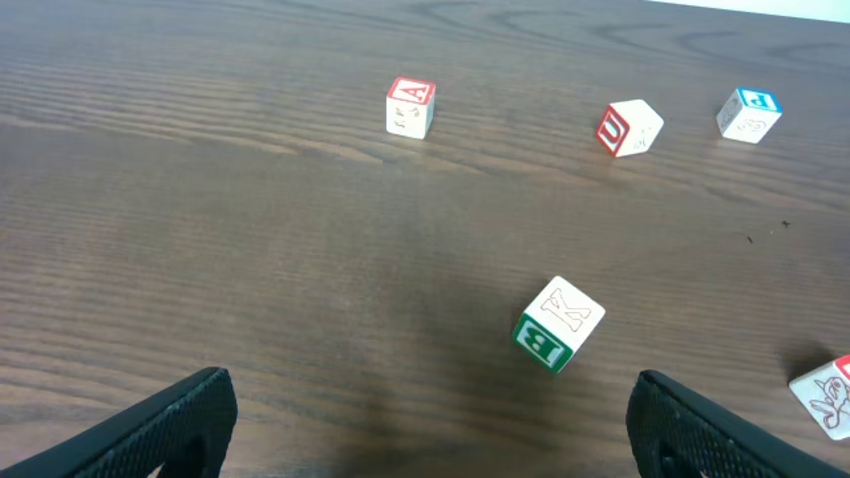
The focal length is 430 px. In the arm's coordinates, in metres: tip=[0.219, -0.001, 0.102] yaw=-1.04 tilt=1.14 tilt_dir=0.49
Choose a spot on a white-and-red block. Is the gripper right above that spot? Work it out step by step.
White-and-red block: pixel (630, 126)
Where the gripper would land: below the image
Gap right in the image ~ 0.152 m
Gap up in the image ~ 0.226 m
Image right, in the arm's axes = (cos(yaw), sin(yaw)) = (cos(-1.04), sin(-1.04)) = (0.506, -0.862)
Image up, in the arm's axes = (-sin(yaw), cos(yaw)) = (0.862, 0.506)
Move = gap right * image right + gap up * image up = 0.152 * (0.506, -0.862) + 0.226 * (0.862, 0.506) = (0.272, -0.017) m
Target = tip + move = (0.219, -0.001) + (0.272, -0.017) = (0.491, -0.018) m
Length of the move = sqrt(0.272**2 + (-0.017)**2) = 0.273 m
Lined up (within 0.02 m)? 0.273 >= 0.02, so no
